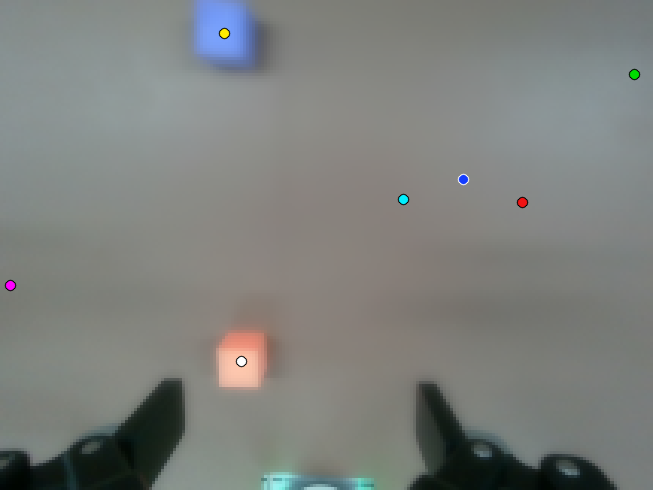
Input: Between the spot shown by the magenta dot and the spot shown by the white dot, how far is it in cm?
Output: 39.5 cm
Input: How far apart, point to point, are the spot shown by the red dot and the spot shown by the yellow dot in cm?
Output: 45.8 cm
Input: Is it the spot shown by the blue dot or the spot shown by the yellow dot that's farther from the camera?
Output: the spot shown by the blue dot
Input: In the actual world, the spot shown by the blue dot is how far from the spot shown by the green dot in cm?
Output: 25.8 cm
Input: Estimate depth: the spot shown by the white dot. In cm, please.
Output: 57.2 cm
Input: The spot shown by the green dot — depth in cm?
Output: 52.4 cm
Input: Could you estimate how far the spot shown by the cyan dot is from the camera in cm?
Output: 57.2 cm
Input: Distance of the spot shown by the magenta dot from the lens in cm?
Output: 61.8 cm
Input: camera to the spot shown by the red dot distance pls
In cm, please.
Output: 56.8 cm
